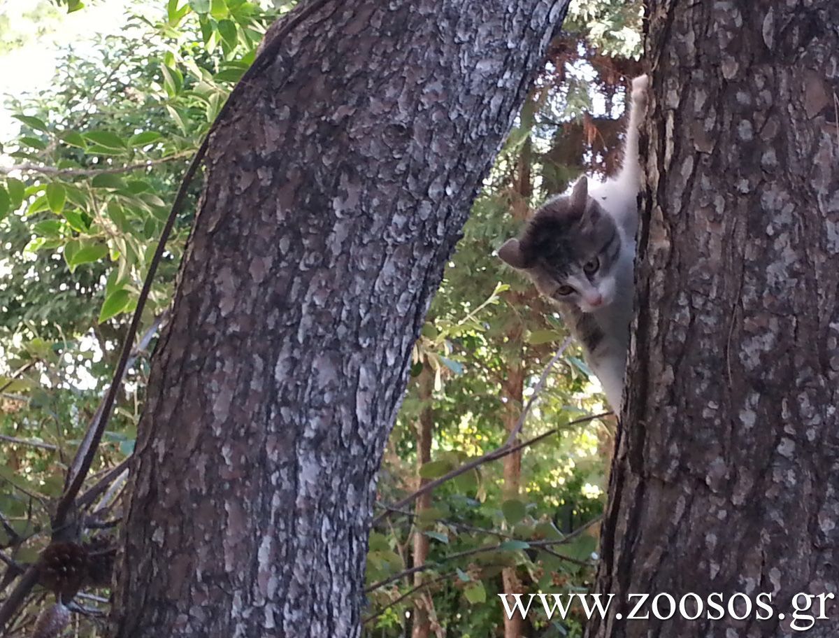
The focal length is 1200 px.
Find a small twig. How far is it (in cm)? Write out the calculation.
Pixel: (482, 461)
Opposite edges: (373, 520), (611, 412)
Apparent size = √((611 - 373)² + (520 - 412)²) = 261 px
Real size ≈ 28.7 cm
Distance = focal length · real size / apparent size = 1200 · 28.7 / 261 = 132.0 cm
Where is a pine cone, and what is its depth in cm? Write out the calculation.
Pixel: (63, 568)
Opposite edges: (59, 599), (67, 543)
Apparent size = √((67 - 59)² + (599 - 543)²) = 57 px
Real size ≈ 5.2 cm
Distance = focal length · real size / apparent size = 1200 · 5.2 / 57 = 109.5 cm
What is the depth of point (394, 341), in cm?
107.7
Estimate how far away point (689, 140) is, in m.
1.011
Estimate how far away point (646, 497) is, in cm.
101.8
